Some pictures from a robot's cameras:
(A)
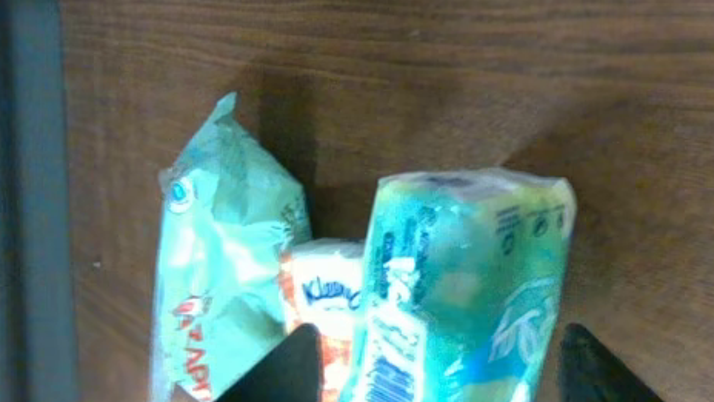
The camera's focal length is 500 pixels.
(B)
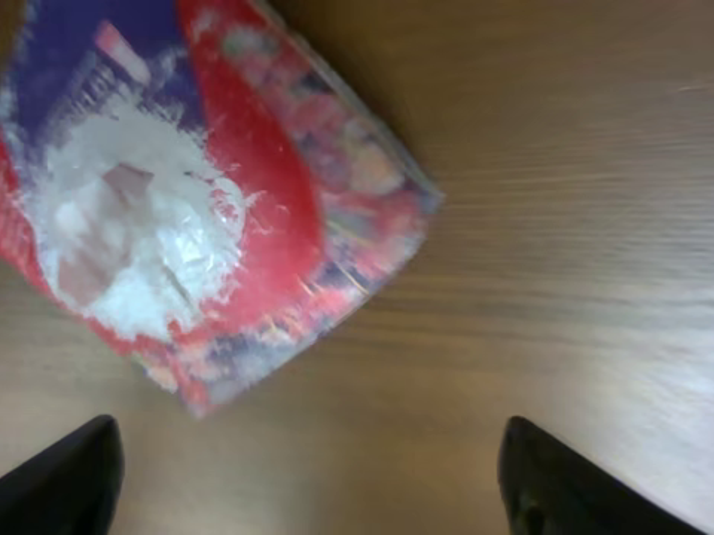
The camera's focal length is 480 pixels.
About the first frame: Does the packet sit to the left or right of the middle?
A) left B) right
B) right
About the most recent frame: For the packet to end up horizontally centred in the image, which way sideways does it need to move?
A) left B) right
B) right
